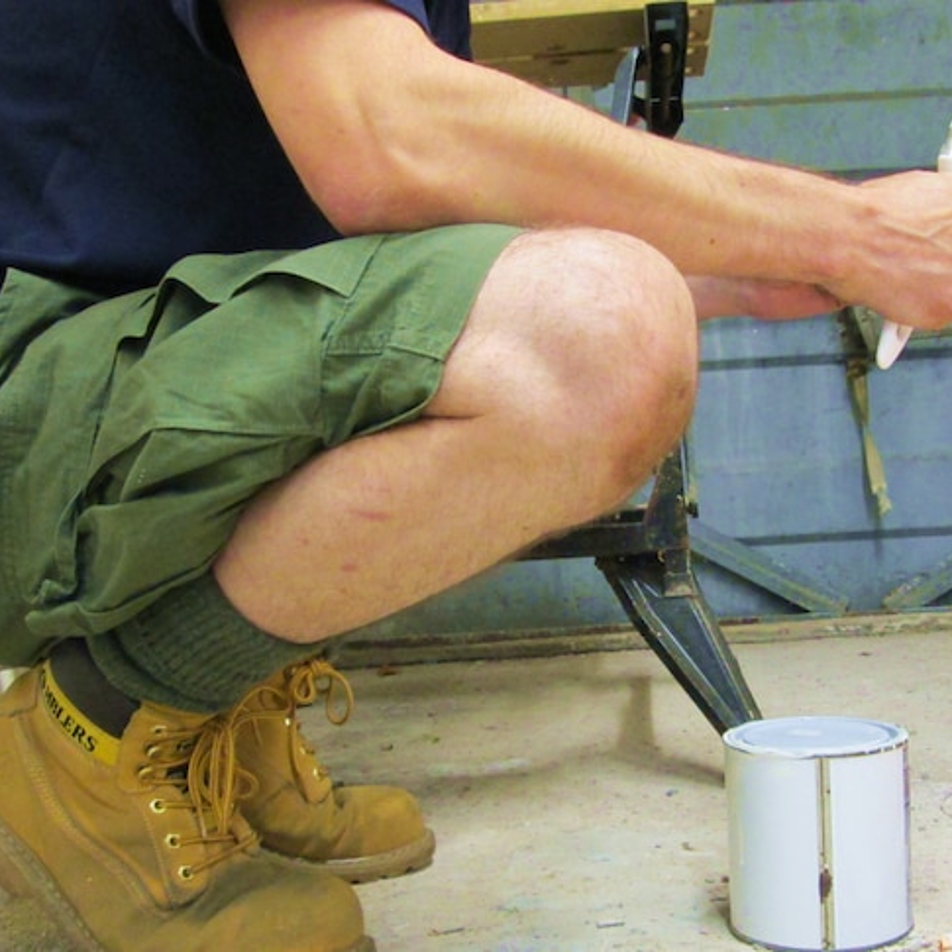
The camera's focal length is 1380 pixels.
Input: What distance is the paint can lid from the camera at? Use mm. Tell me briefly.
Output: The z-distance from the camera to the paint can lid is 839 millimeters.
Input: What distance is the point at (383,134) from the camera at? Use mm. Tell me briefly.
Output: The z-distance from the camera to the point at (383,134) is 700 millimeters.
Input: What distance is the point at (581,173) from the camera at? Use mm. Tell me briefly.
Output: The z-distance from the camera to the point at (581,173) is 746 millimeters.
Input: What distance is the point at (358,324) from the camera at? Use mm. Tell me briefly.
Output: The z-distance from the camera to the point at (358,324) is 663 millimeters.
